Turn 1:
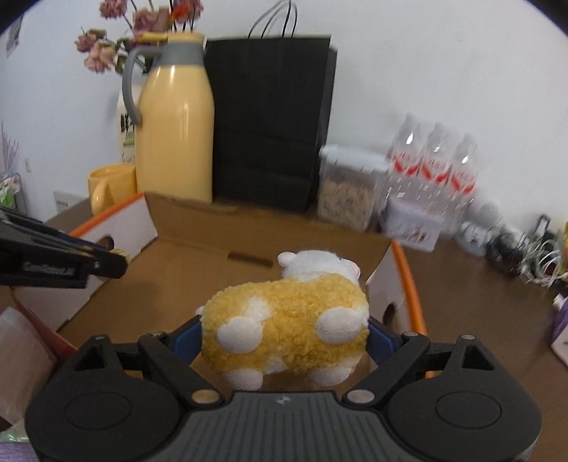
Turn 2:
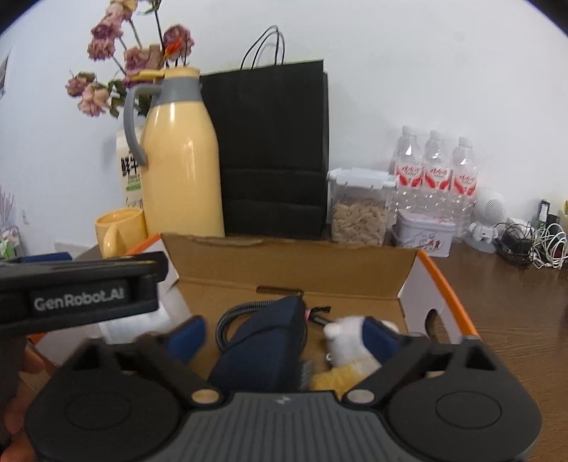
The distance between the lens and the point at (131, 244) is 388 mm.
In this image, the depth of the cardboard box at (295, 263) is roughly 309 mm.
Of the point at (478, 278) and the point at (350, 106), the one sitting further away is the point at (350, 106).
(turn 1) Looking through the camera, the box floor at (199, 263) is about 314 mm away.
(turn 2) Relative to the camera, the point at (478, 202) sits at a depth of 439 mm.
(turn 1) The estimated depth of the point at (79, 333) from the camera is 198 mm.
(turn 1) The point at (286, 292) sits 123 mm from the camera.
